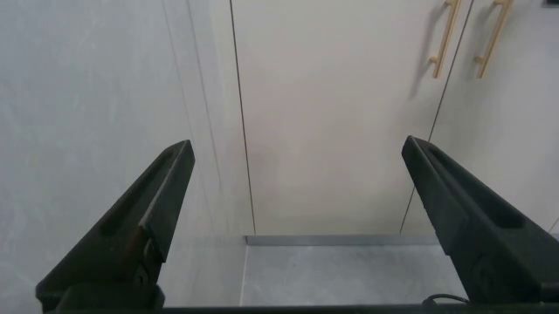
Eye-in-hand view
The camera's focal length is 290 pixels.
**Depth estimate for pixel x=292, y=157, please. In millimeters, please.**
I'd say 647 millimeters.

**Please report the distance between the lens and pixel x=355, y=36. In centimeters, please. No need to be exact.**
It's roughly 50 centimeters from the lens.

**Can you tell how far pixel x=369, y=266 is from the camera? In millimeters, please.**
Somewhere near 793 millimeters.

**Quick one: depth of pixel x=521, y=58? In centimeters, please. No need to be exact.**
The depth is 53 centimeters.

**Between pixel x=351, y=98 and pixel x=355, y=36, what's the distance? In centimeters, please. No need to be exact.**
Roughly 12 centimeters in a straight line.

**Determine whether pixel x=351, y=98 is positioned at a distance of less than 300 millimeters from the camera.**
no

